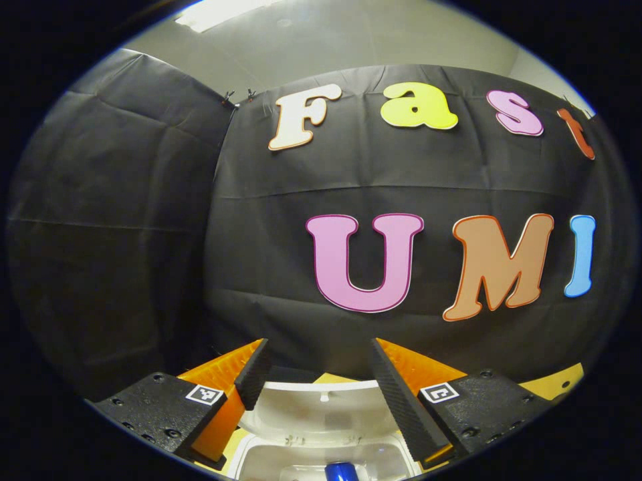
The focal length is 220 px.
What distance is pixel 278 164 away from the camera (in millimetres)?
651

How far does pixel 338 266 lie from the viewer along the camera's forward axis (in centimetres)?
57.7

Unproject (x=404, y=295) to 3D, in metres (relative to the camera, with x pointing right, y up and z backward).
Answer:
(0.220, -0.165, -0.510)

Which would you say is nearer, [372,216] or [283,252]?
[372,216]

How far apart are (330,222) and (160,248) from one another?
51.5cm

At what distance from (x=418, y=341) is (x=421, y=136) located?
663 mm

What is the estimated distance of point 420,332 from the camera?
1.630ft

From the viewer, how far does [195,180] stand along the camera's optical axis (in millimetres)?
636

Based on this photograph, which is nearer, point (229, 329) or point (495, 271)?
point (495, 271)

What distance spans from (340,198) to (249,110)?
672 millimetres

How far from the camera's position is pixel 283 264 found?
2.150 ft

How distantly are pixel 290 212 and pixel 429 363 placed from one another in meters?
0.589

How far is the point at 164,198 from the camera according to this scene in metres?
0.510

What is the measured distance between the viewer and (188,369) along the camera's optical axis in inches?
20.20

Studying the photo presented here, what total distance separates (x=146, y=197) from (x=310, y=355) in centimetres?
78.8

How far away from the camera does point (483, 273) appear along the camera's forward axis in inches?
16.22

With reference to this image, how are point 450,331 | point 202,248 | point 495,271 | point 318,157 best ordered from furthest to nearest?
1. point 202,248
2. point 318,157
3. point 450,331
4. point 495,271

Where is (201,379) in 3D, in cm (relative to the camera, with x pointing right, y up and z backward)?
(-6.4, -8.4, -7.6)

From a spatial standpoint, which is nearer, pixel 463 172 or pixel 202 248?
pixel 463 172

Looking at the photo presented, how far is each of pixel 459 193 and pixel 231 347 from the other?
0.996 metres

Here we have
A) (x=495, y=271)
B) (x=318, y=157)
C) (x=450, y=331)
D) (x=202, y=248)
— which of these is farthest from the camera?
(x=202, y=248)

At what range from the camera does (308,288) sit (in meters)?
0.628

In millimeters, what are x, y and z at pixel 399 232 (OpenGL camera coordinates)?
(196, 24, -501)
